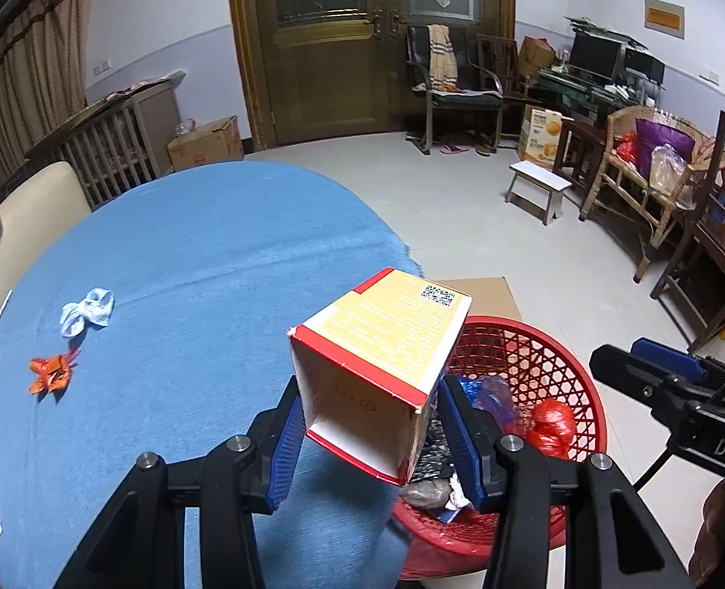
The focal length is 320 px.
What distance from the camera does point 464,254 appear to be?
1293 millimetres

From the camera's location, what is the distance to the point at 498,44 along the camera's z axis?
1.834 m

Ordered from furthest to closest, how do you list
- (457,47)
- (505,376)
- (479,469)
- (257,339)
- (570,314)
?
(457,47) → (570,314) → (505,376) → (257,339) → (479,469)

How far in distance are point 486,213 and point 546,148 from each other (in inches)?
38.29

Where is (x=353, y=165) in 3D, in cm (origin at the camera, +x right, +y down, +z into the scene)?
(-6.5, -85.9, 199.2)

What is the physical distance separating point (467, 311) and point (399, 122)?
2.761m

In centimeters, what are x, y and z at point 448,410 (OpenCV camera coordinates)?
(2.9, 4.0, 10.0)

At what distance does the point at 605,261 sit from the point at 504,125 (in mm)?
1611

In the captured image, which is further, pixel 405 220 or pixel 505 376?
pixel 405 220

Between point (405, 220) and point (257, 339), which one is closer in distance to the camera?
point (257, 339)

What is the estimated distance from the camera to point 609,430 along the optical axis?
2.295 feet

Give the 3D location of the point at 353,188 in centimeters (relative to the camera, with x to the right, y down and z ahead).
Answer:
(-5.5, -60.4, 174.5)

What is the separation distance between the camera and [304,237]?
37.5cm

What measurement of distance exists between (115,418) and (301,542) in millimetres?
206

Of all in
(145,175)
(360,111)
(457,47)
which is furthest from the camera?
(360,111)

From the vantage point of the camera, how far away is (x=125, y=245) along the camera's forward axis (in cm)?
41.8

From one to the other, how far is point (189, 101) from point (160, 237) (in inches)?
92.67

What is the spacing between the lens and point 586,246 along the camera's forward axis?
1305 millimetres

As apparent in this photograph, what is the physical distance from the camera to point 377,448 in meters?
0.111

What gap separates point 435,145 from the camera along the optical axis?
216.9 centimetres

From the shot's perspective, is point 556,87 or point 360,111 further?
point 360,111

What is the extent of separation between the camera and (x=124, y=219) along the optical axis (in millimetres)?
492

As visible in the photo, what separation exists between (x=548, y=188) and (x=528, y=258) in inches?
16.62
